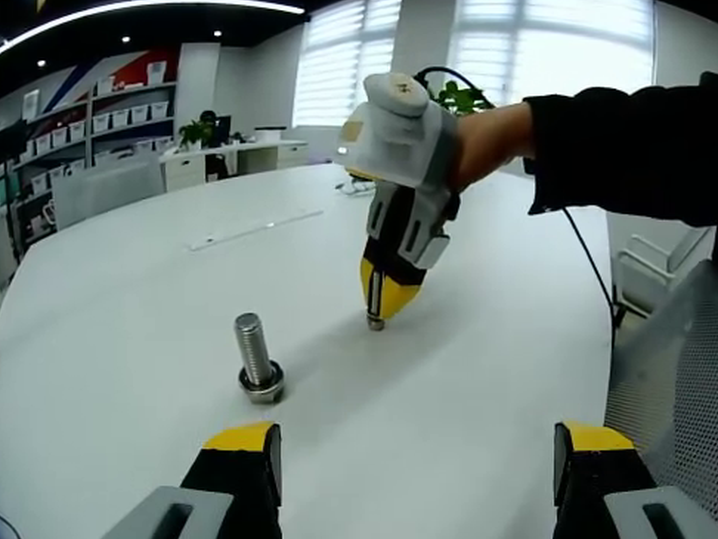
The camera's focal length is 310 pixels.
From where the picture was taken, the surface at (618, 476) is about 5.0 cm away.
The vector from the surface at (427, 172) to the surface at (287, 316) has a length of 20.1 cm.
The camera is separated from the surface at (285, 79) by 419.9 cm.
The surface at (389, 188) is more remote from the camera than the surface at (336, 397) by 4.7 cm.
